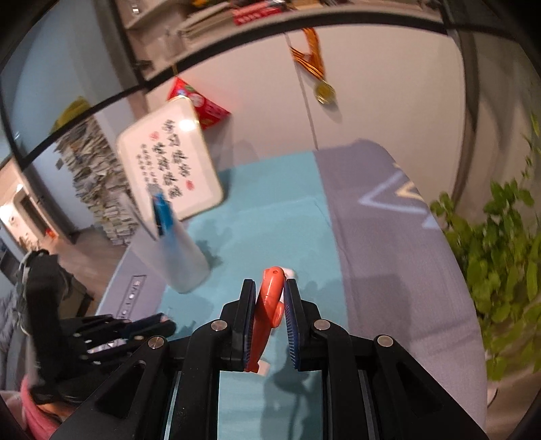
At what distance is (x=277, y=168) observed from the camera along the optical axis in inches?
17.12

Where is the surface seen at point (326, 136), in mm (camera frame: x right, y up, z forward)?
(176, 286, 570)

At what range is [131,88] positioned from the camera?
0.458 m

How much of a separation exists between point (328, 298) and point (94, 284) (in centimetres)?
185.6

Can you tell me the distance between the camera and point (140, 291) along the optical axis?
29.1cm

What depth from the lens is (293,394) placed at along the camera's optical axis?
0.144m

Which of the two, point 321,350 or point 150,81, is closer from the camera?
point 321,350

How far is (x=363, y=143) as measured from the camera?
42.5cm

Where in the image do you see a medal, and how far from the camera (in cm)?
(325, 91), 45.5 cm

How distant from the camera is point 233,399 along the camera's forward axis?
0.151 meters

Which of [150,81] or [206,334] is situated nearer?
[206,334]

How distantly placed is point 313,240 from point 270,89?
47.4cm

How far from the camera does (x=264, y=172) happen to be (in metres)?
0.438

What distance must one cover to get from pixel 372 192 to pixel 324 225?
0.102 m

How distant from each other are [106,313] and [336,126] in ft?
2.389

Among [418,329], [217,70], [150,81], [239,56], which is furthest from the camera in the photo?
[150,81]

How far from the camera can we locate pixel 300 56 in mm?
399

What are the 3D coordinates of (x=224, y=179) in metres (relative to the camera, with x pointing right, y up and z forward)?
(-0.103, 0.121, 0.471)

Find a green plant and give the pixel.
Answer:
(500,271)
